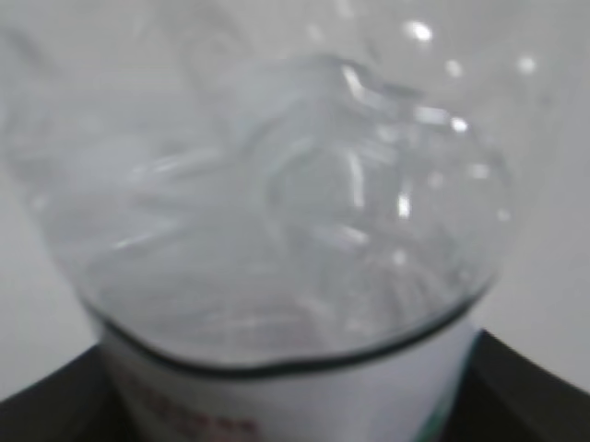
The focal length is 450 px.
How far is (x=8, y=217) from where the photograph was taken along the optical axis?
32.6cm

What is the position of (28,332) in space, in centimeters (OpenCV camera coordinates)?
(-19.2, 9.2, 32.7)

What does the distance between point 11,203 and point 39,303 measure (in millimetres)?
77

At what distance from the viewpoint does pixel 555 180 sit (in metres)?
0.352

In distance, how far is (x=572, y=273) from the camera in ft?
1.123

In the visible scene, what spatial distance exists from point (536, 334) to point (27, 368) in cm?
37.0

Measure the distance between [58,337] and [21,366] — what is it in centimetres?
3.5

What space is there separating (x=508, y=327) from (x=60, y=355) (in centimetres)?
34.1

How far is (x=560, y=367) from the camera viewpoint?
0.334 meters

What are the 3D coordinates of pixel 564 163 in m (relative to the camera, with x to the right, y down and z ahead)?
(0.207, -0.032, 0.353)

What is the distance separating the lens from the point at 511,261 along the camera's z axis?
1.138 ft

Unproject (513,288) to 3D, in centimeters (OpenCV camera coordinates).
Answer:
(16.5, 6.4, 34.8)

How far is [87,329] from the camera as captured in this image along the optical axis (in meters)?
0.376

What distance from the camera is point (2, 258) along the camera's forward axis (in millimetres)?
318

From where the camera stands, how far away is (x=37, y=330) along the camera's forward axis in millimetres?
333

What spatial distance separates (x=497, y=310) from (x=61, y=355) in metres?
0.334

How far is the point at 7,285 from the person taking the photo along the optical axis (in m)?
0.318

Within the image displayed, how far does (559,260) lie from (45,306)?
1.277 feet
